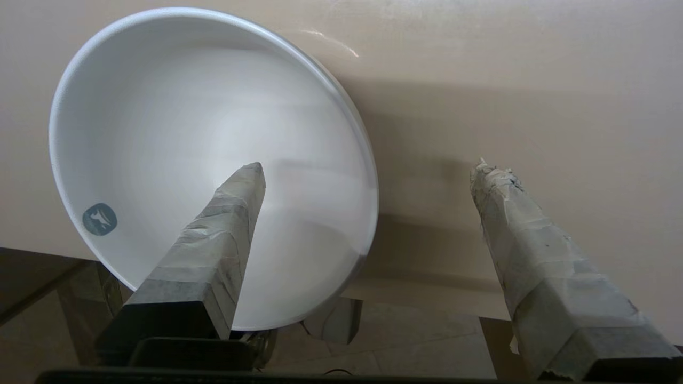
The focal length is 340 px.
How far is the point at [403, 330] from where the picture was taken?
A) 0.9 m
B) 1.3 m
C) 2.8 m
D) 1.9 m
B
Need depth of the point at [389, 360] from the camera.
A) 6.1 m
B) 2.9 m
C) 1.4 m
C
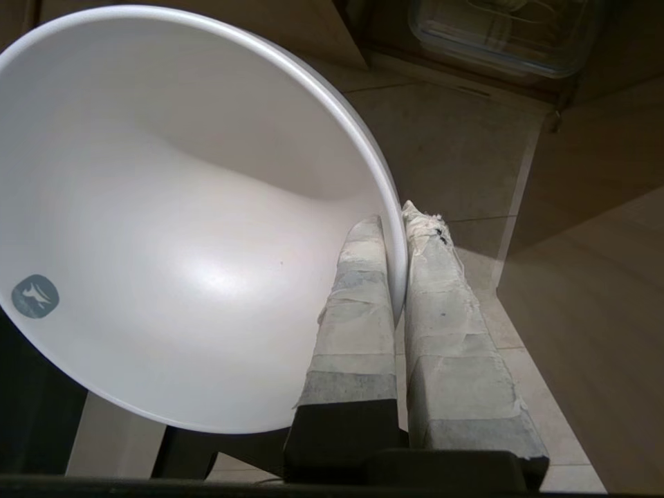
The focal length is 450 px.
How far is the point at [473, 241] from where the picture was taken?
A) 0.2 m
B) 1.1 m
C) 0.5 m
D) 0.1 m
B
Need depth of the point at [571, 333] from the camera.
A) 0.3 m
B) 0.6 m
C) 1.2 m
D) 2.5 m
B
